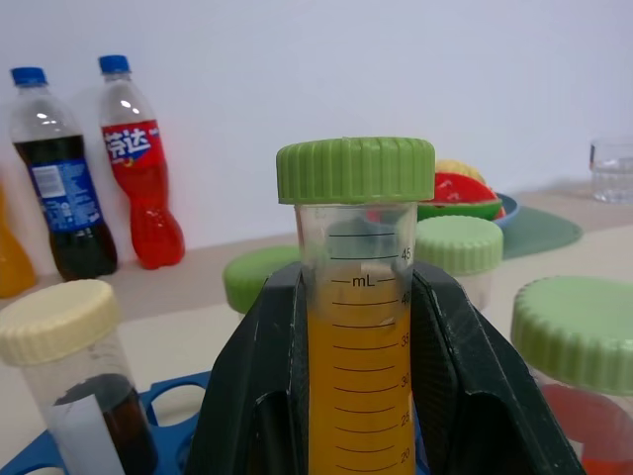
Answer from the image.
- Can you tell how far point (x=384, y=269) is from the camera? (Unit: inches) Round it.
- Roughly 3 inches from the viewpoint.
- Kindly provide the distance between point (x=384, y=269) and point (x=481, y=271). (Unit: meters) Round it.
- Looks like 0.07 meters.
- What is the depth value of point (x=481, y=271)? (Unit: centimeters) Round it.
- The camera is 14 centimeters from point (x=481, y=271).
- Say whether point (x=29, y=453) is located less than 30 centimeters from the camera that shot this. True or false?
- True
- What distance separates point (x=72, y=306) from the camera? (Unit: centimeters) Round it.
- I'd estimate 12 centimeters.
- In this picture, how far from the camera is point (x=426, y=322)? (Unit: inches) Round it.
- Around 3 inches.
